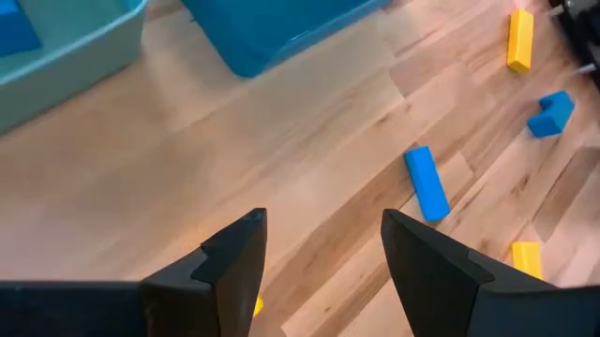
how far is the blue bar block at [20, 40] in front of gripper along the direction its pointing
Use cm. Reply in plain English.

The approach depth from the fingertips to the blue bar block at [20, 40] is about 12.1 cm.

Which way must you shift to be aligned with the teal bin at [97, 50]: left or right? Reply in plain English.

To line up with the teal bin at [97, 50], the gripper must shift left.

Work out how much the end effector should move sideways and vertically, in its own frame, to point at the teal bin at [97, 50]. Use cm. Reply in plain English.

To line the gripper up with the teal bin at [97, 50] in its own frame, it should move 12.7 cm left and 6.2 cm up.

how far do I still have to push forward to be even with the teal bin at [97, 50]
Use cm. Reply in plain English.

The fingertips would come level with the teal bin at [97, 50] after a forward move of 8.8 cm.

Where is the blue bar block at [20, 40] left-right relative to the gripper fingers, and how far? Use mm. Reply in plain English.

The horizontal offset in the image from the tool tip to the blue bar block at [20, 40] is 198 mm left.

